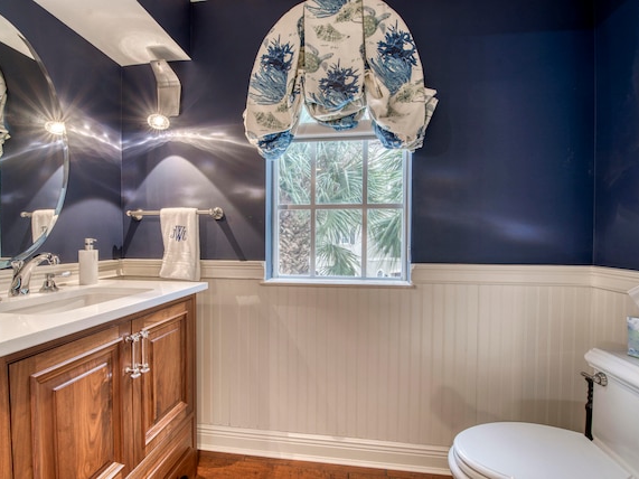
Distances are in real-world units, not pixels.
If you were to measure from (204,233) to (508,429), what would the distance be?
1.58 m

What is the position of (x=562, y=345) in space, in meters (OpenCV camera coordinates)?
(1.13, 0.49, 1.54)

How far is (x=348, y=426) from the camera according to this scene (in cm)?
163

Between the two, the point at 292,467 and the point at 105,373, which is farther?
the point at 292,467

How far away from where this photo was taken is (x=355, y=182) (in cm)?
173

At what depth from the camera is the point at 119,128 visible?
68.2 inches

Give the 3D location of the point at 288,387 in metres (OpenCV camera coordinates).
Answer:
(-0.17, 0.77, 1.65)

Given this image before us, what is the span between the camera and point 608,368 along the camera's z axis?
1.12 meters

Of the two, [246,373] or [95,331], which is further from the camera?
[246,373]

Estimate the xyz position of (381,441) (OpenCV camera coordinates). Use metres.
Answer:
(0.30, 1.00, 1.61)

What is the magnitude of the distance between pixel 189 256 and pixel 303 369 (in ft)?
2.70

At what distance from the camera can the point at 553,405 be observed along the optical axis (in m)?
1.54

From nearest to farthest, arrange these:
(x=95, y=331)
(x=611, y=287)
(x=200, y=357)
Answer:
(x=95, y=331), (x=611, y=287), (x=200, y=357)

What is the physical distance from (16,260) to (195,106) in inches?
42.2

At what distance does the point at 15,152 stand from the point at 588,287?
2.49 meters

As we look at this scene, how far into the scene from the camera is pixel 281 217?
5.79 feet

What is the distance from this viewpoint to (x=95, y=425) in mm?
937

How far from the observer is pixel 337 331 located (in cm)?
162

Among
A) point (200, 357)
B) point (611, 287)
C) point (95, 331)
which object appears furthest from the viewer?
point (200, 357)

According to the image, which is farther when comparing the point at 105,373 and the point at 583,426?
the point at 583,426

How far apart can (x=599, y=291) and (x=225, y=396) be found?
187 cm

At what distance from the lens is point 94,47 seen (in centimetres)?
158

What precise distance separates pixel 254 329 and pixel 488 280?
3.87 feet
